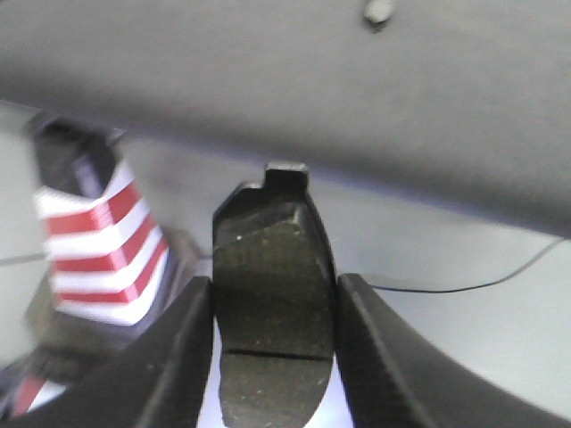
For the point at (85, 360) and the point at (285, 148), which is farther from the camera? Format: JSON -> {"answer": "point at (85, 360)"}
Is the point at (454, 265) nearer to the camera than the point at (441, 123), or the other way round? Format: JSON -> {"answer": "point at (441, 123)"}
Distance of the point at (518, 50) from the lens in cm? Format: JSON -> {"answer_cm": 67.0}
